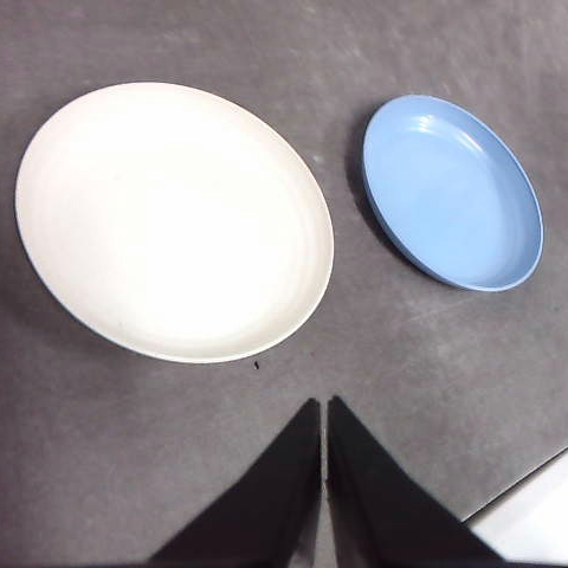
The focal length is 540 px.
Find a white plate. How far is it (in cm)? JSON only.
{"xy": [175, 224], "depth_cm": 36.2}
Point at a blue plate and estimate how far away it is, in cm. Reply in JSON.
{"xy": [451, 194], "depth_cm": 51.0}
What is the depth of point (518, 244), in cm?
51.6
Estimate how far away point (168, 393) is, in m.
0.322
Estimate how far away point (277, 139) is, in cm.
41.5
